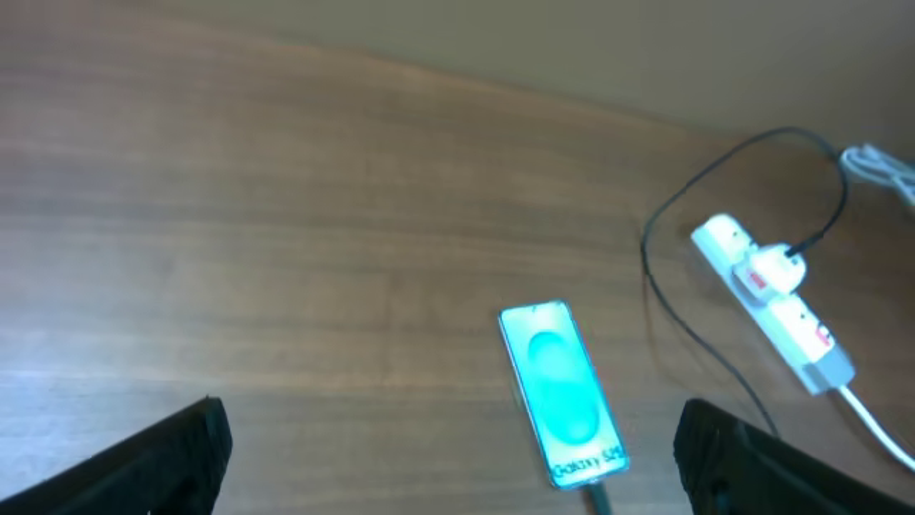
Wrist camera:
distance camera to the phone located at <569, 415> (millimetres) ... 371
